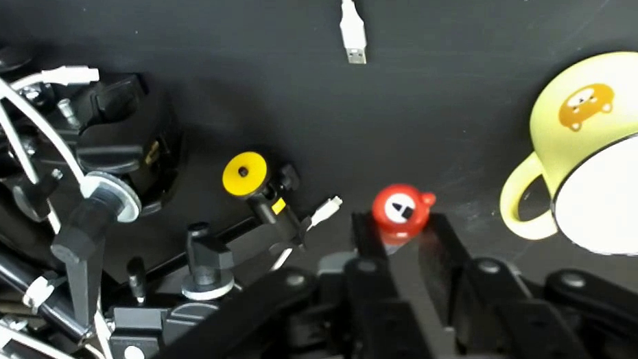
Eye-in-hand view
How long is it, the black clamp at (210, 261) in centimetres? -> about 4.8 centimetres
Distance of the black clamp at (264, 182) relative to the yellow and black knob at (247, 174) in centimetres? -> about 1.4 centimetres
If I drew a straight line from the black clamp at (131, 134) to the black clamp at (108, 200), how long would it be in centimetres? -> about 4.0 centimetres
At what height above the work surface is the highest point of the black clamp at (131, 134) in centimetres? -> about 9.9 centimetres
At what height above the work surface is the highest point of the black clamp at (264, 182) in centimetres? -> about 4.9 centimetres
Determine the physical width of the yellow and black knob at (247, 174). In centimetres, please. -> about 3.5 centimetres
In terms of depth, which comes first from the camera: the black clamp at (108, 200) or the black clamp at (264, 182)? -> the black clamp at (108, 200)
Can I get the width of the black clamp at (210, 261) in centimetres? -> about 2.9 centimetres
